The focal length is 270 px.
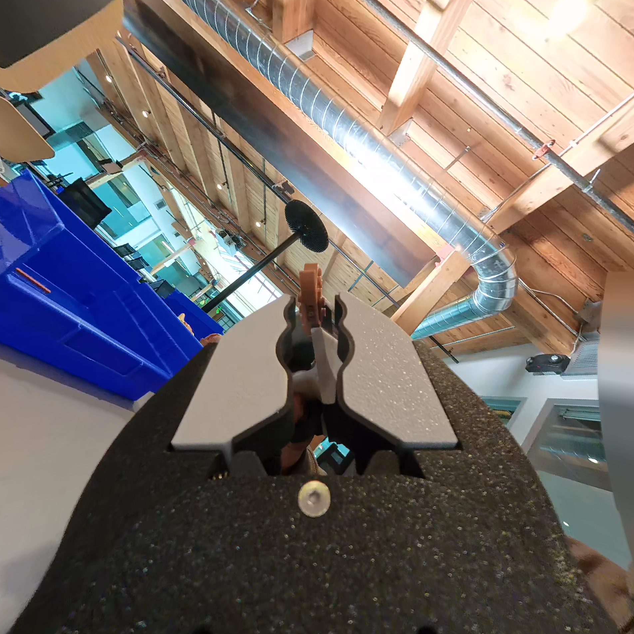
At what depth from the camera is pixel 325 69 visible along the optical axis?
2585 millimetres

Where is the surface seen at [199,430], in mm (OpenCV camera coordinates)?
(-29, 28, 66)

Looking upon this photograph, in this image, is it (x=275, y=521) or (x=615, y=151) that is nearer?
(x=275, y=521)

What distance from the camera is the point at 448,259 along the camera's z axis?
2.261 meters

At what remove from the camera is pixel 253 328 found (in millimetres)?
101

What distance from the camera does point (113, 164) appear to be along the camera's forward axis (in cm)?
461.0

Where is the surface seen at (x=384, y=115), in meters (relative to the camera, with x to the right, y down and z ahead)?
(0.546, -1.618, 2.144)

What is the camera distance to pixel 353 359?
8.6cm

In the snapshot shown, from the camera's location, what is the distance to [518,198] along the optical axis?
1.905 metres

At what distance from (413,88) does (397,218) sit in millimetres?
951

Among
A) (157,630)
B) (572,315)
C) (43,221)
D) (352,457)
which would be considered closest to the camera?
(157,630)

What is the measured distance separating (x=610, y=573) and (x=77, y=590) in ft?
1.467

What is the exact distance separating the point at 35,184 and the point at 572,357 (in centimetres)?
310.5

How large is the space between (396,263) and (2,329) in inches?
96.73

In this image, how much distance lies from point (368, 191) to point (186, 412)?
280.5 cm

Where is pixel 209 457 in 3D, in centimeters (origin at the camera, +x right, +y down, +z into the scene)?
(-2.4, 3.2, 6.0)

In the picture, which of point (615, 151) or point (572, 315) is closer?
point (615, 151)

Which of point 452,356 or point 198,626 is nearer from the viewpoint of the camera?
point 198,626

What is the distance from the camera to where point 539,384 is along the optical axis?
7.642ft

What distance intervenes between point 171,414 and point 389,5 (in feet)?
10.127

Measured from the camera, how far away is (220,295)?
162.8 centimetres

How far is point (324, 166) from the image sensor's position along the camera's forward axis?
255.8cm

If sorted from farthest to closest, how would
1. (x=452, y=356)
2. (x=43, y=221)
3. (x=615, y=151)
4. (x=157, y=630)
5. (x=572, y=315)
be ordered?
1. (x=452, y=356)
2. (x=572, y=315)
3. (x=615, y=151)
4. (x=43, y=221)
5. (x=157, y=630)
